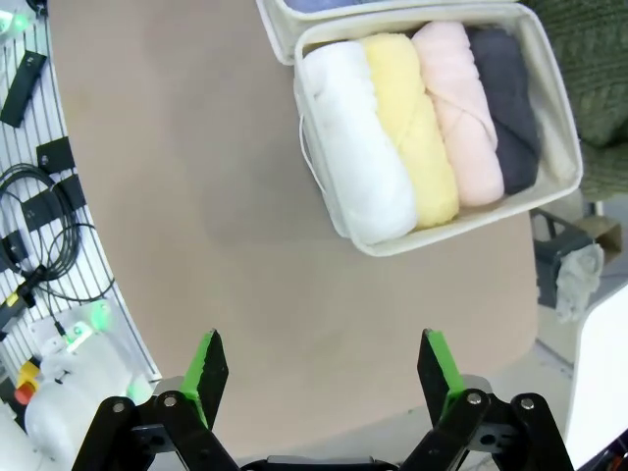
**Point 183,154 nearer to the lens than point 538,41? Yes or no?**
No.

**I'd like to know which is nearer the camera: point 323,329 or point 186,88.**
Point 186,88.

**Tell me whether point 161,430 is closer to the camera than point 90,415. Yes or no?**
Yes.

